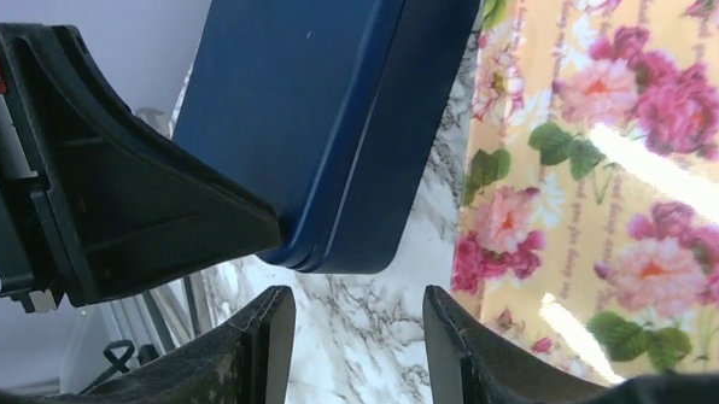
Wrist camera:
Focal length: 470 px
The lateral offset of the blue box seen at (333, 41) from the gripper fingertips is 1.4cm left.
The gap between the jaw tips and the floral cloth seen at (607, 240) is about 11.3cm.
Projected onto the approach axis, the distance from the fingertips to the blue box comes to 14.0cm.
